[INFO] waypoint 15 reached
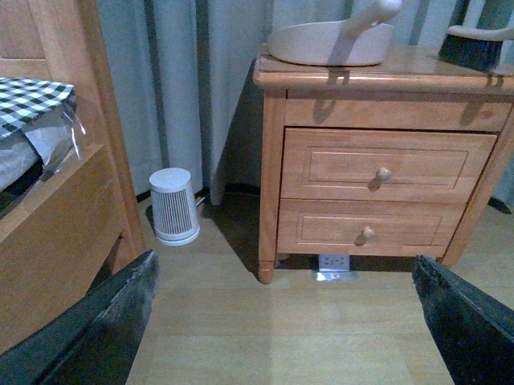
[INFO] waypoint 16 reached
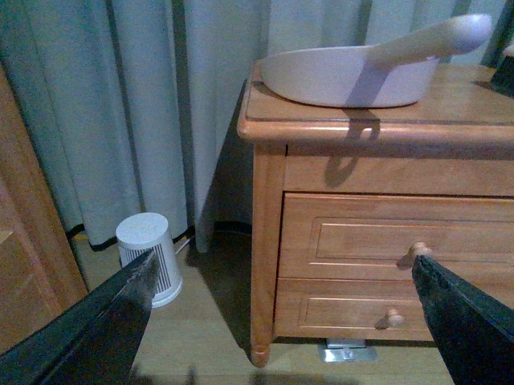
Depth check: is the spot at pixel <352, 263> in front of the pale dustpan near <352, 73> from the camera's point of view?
No
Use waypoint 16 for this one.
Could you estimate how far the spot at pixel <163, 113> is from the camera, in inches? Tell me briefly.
It's roughly 27.9 inches from the lens.
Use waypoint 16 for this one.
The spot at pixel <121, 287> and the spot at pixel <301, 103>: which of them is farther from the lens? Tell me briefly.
The spot at pixel <301, 103> is more distant.
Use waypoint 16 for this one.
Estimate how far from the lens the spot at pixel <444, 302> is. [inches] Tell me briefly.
Somewhere near 3.4 inches.
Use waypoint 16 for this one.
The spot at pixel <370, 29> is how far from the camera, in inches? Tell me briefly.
That's 23.9 inches.
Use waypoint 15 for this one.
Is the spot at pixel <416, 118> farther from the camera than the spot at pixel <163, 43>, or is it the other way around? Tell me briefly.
I'd go with the spot at pixel <163, 43>.
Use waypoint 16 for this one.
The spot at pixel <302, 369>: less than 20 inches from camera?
No
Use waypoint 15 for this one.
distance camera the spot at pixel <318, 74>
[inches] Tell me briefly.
Maybe 20.3 inches.
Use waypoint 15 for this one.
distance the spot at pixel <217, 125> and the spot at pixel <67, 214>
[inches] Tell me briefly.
Approximately 21.8 inches.
